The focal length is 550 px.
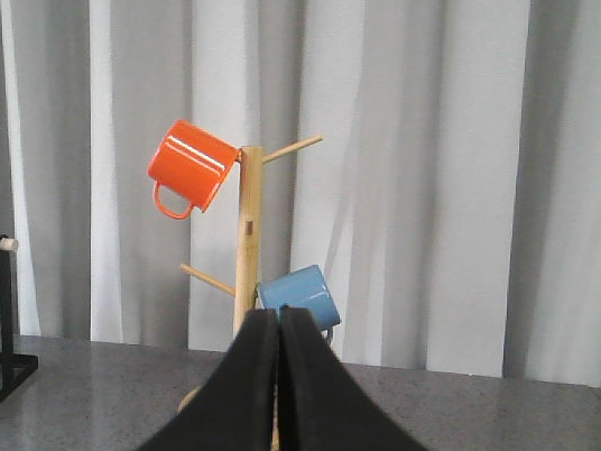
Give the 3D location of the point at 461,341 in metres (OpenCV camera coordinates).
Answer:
(0.203, 0.146, 0.715)

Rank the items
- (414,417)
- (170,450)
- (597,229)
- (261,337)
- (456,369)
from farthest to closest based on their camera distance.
1. (456,369)
2. (597,229)
3. (414,417)
4. (261,337)
5. (170,450)

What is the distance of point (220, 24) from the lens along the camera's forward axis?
24.71 inches

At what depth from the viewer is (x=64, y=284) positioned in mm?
751

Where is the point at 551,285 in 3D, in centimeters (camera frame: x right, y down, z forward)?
(30.6, 7.3, 69.7)

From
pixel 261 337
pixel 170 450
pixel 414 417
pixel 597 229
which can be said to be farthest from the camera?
pixel 597 229

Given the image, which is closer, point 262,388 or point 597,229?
point 262,388

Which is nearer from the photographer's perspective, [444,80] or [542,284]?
[444,80]

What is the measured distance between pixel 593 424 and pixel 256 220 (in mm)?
438

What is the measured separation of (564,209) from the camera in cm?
67.3

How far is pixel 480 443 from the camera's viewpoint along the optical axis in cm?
58.0

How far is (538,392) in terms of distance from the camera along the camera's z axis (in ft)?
2.268

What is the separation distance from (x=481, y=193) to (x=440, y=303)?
0.483 feet

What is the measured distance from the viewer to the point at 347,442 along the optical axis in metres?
0.066

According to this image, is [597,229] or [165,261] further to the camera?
[165,261]

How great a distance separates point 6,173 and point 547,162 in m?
0.686

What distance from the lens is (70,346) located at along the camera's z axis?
0.722 metres

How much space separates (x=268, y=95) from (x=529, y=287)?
0.402 meters

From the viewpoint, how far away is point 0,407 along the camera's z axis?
0.573 m

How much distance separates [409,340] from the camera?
0.740 meters

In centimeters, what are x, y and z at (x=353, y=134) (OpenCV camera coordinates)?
(6.2, -10.7, 64.8)

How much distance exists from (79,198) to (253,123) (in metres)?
0.270

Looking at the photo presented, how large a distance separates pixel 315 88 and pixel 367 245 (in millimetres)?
202
